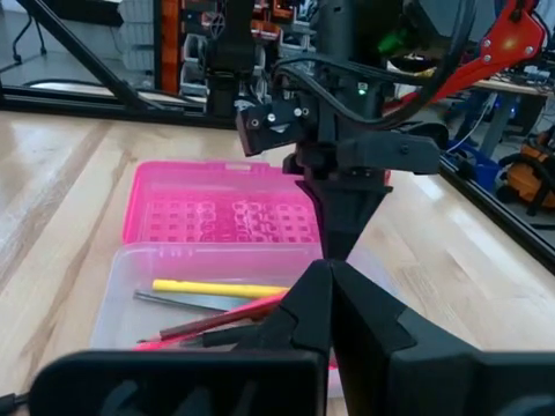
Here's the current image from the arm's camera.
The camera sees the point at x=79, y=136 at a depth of 0.543 m.
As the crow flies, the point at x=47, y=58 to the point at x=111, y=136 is 3.588 m.
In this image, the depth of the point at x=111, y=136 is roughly 0.559 m.
